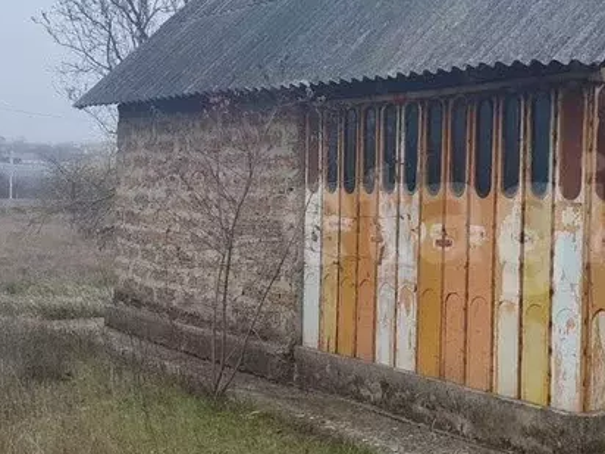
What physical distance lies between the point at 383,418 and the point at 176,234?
4.30 metres

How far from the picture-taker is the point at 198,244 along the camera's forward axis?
37.8ft

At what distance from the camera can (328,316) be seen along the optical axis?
31.3ft

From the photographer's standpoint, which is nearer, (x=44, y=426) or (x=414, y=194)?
(x=44, y=426)

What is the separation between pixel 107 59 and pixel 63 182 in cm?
504

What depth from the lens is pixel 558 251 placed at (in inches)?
274

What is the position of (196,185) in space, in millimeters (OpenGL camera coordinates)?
(-1104, 435, -11587)

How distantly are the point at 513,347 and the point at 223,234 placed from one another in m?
4.02

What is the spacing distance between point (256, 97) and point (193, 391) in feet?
9.52

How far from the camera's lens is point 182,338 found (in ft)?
38.6

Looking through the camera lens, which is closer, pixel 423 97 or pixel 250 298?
pixel 423 97

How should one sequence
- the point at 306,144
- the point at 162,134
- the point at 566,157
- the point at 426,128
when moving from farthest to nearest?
the point at 162,134 → the point at 306,144 → the point at 426,128 → the point at 566,157

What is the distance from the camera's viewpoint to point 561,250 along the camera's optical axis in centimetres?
693

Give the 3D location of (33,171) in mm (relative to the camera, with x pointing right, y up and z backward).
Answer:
(-13920, 2925, -58479)

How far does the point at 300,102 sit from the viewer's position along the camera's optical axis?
9.65m

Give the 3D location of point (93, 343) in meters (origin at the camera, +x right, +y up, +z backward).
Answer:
(-2.16, -1.21, -11.61)

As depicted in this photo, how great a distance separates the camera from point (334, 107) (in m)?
9.41

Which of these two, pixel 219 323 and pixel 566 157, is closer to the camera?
pixel 566 157

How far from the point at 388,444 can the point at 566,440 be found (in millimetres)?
1361

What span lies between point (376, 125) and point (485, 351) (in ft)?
7.64

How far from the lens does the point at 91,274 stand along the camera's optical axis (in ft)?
67.2

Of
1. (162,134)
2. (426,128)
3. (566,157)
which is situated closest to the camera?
(566,157)

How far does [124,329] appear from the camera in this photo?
1324cm
